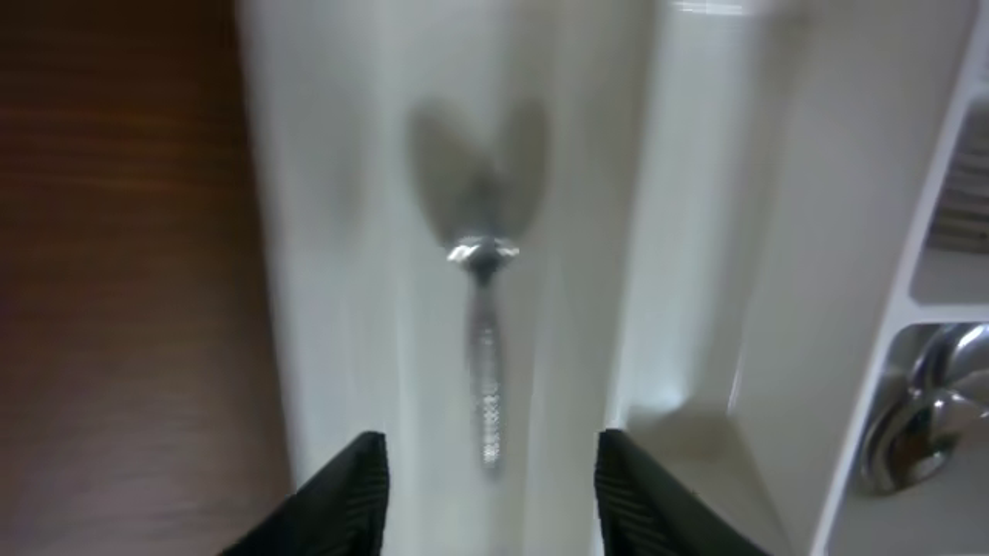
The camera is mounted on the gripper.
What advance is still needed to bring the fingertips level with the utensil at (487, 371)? About 3.6 in
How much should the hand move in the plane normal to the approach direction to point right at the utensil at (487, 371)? 0.1 in to the left and 1.9 in down
